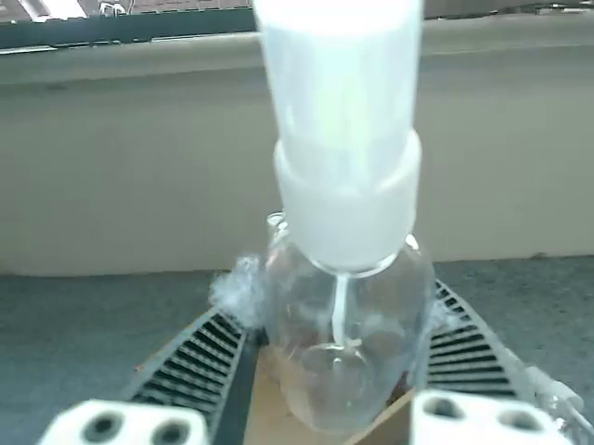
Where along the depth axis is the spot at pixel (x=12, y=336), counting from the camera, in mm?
449 mm.

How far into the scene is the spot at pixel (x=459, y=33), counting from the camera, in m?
0.374 m.

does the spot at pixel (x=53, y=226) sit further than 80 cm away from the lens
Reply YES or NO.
NO.

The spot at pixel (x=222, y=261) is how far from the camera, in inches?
21.0 in.

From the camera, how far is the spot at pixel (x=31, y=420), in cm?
34.2 cm.

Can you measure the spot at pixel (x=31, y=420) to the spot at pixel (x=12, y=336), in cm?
14.4 cm.

